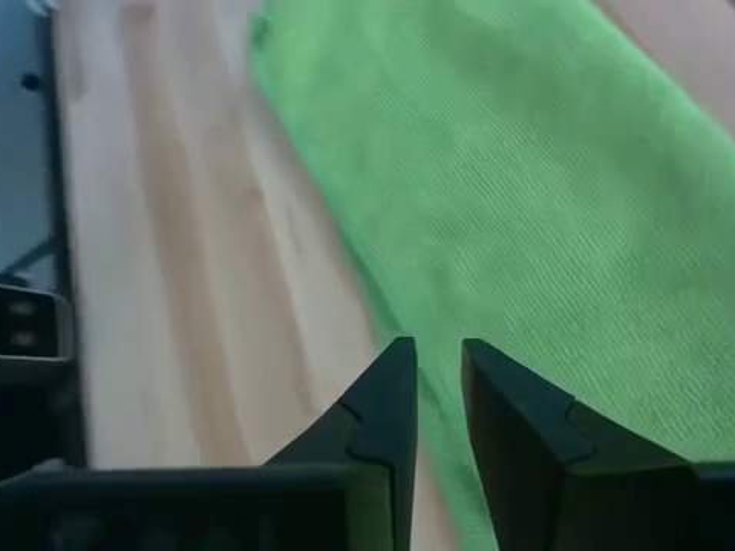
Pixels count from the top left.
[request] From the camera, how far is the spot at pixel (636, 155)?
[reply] 18.9 centimetres
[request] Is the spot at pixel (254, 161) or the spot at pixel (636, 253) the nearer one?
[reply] the spot at pixel (636, 253)
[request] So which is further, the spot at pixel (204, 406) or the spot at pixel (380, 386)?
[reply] the spot at pixel (204, 406)
